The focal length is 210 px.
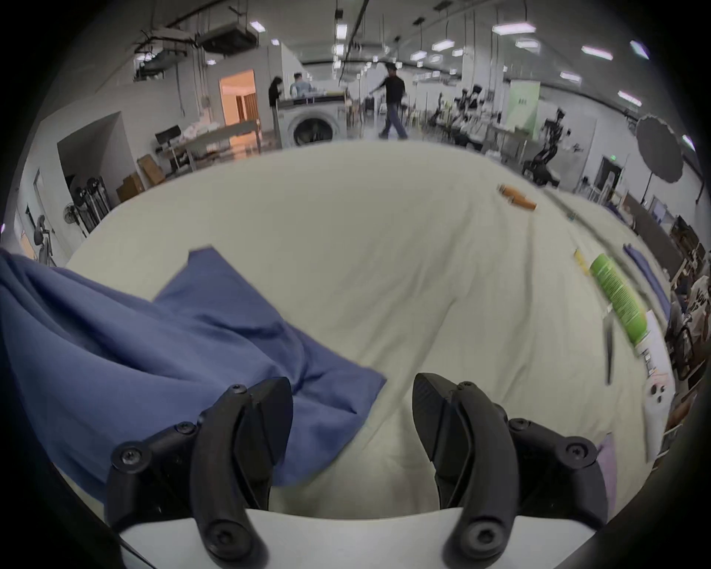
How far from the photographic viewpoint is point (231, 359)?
14.3 cm

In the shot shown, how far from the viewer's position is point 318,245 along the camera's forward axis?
244 millimetres

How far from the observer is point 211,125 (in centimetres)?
131.4

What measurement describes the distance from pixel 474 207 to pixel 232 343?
15.68 inches

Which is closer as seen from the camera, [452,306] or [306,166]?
[452,306]

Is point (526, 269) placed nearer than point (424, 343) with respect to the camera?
No

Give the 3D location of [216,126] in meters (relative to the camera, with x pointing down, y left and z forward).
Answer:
(-1.517, 1.336, 1.333)

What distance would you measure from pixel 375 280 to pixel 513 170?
448.8 centimetres

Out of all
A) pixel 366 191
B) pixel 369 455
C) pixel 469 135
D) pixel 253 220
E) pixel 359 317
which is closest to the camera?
pixel 369 455

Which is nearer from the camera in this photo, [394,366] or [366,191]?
[394,366]

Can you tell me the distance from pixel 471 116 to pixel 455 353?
16.775 ft

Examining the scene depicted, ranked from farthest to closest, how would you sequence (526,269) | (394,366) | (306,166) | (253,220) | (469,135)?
(469,135)
(306,166)
(253,220)
(526,269)
(394,366)

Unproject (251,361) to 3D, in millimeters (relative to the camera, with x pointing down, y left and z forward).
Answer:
(58, 80, 143)

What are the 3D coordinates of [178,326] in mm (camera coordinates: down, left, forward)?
(41, 178, 159)

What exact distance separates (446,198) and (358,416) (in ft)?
1.186

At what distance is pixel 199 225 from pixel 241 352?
298 millimetres

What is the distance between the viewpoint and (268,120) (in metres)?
4.547

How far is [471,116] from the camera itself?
299.7 cm

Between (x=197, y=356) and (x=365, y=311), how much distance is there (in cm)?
15.5

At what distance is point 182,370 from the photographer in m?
0.129

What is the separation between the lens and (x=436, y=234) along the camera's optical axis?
25.6 cm

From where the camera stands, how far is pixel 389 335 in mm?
164

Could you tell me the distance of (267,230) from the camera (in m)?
0.272
